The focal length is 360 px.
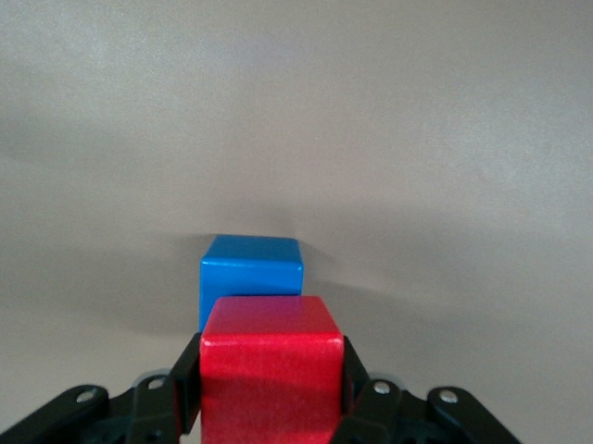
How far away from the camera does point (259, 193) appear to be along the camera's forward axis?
0.691 feet

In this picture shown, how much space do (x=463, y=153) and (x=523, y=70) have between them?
0.186 feet

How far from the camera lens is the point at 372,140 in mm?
208

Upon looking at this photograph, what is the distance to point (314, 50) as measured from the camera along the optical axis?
0.643ft

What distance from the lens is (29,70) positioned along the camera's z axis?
0.189 metres

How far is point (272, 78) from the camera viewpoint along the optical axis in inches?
7.77

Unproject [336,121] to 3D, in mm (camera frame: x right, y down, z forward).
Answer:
(22, -58, 205)

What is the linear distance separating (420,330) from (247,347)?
0.151m

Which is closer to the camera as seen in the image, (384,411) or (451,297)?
(384,411)

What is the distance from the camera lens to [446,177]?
0.216 metres

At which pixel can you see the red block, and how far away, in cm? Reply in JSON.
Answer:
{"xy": [271, 377], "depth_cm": 13.0}

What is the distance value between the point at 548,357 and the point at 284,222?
0.209 metres

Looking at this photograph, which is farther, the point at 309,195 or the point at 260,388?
the point at 309,195

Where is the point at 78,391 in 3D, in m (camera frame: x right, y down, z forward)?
(-0.068, 0.052, 0.109)

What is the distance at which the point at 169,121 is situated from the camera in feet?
0.652

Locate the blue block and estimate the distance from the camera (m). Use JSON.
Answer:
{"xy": [251, 277], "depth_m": 0.173}

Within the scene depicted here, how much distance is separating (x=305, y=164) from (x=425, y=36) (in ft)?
0.319

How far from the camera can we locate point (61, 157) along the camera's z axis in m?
0.199

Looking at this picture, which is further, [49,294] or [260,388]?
[49,294]
